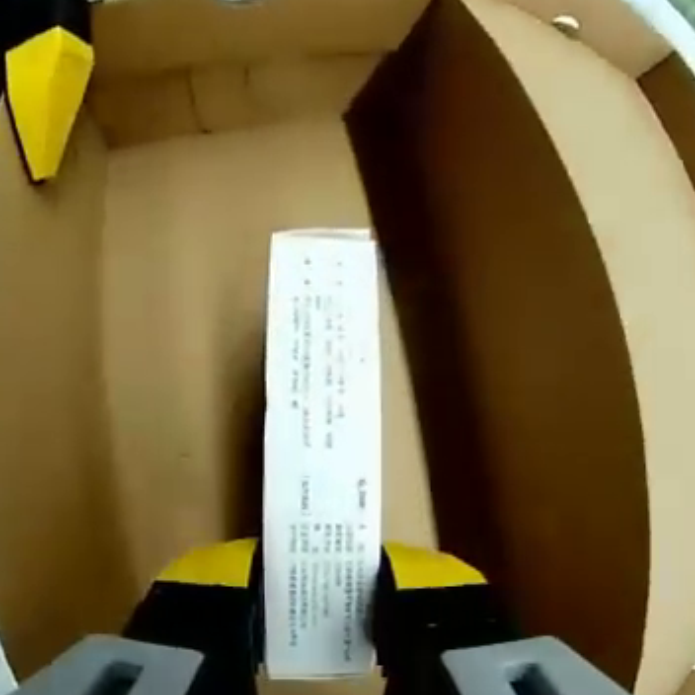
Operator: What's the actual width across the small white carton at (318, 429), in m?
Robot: 0.027 m
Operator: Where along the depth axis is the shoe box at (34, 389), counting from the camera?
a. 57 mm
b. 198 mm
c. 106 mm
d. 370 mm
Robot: c
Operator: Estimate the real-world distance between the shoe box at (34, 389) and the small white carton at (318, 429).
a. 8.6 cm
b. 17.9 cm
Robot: a
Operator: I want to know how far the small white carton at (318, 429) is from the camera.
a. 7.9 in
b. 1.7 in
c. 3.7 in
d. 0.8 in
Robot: c
